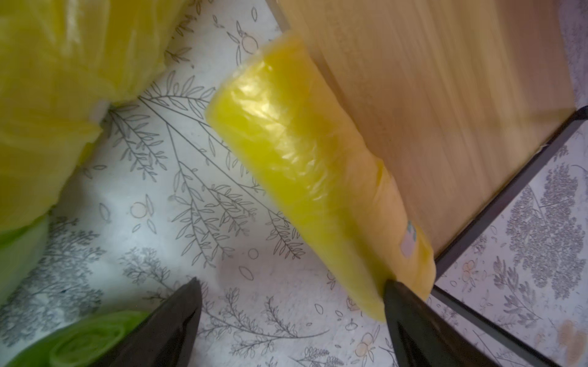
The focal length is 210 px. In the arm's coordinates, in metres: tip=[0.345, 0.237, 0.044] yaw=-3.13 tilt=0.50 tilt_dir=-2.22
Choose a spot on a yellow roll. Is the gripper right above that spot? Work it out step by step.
Yellow roll: at (282, 123)
Going straight down, the gripper lands at: (274, 264)
Error right in the picture ≈ -0.008 m (as if seen from straight overhead; perspective puts the point's pixel right of the landing spot)
Error up in the picture ≈ 0.071 m
Picture right, in the arm's axes = (cos(yaw), sin(yaw)) = (cos(-3.13), sin(-3.13)) = (-1.000, -0.012)
Picture up, in the arm's axes = (-sin(yaw), cos(yaw)) = (0.012, -1.000)
Move = error right × picture right + error up × picture up = -0.008 × (-1.000, -0.012) + 0.071 × (0.012, -1.000) = (0.009, -0.071) m
Goal = tip + move = (0.345, 0.237) + (0.009, -0.071) = (0.354, 0.166) m
Length of the move = √(0.009² + (-0.071)²) = 0.072 m
Lined up (within 0.02 m)? 0.072 ≥ 0.02, so no
